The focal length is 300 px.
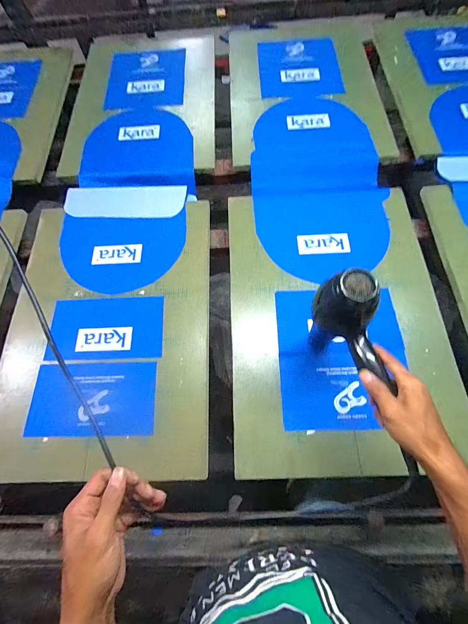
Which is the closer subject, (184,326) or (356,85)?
(184,326)

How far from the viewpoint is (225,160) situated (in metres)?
0.89

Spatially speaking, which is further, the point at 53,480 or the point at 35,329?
the point at 35,329

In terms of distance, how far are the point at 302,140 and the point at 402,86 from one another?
0.35 meters

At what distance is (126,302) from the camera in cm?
67.9

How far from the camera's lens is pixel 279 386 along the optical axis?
0.58m

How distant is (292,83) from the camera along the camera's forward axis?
3.026 ft

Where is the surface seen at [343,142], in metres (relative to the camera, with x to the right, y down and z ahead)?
(0.305, -0.473, 0.826)

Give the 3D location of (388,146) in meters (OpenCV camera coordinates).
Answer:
(0.417, -0.449, 0.803)

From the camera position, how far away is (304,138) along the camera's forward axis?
0.84m

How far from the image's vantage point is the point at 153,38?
109.6cm

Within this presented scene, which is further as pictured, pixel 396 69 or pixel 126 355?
pixel 396 69

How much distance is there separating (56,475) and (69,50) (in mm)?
1419

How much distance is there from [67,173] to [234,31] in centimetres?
79.5

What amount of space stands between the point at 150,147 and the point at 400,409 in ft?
3.00

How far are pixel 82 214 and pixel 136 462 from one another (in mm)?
622

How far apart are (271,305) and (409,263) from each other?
320 millimetres

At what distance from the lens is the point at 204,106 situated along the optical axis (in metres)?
0.89

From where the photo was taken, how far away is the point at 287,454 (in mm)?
548

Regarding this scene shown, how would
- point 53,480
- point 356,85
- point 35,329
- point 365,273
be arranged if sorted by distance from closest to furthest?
point 365,273
point 53,480
point 35,329
point 356,85

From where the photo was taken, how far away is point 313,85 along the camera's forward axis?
2.963ft

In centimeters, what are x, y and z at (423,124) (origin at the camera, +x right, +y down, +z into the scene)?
(51.7, -51.3, 81.1)

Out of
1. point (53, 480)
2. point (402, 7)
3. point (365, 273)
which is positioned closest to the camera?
point (365, 273)
